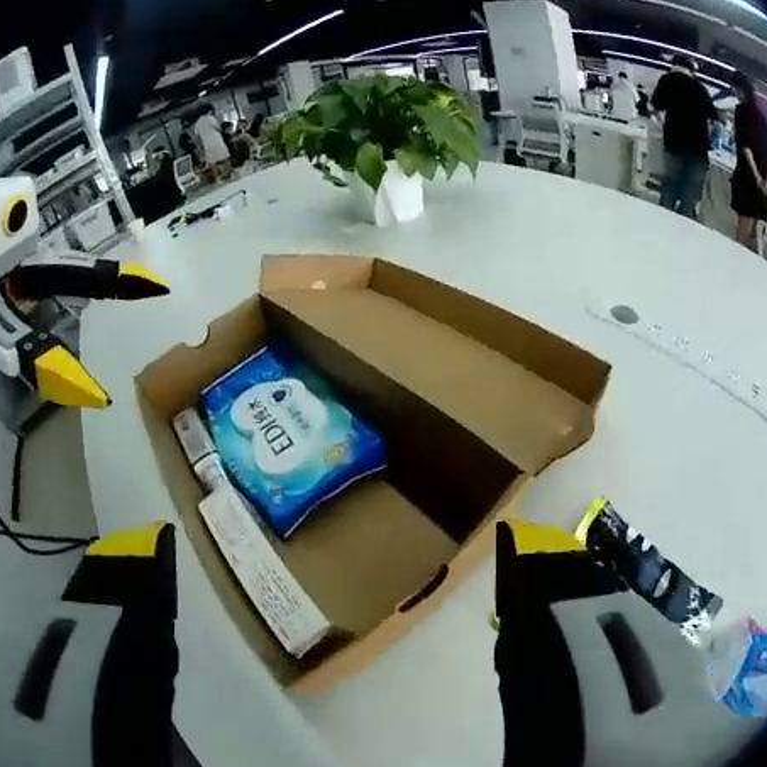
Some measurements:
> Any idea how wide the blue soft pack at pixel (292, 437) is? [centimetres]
about 10.4 centimetres
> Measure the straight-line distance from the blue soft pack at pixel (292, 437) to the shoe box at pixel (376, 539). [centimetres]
about 10.3 centimetres
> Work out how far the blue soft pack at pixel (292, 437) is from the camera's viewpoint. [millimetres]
about 278 millimetres
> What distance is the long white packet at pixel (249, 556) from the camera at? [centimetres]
about 18.0 centimetres
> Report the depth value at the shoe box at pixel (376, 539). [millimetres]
about 232 millimetres
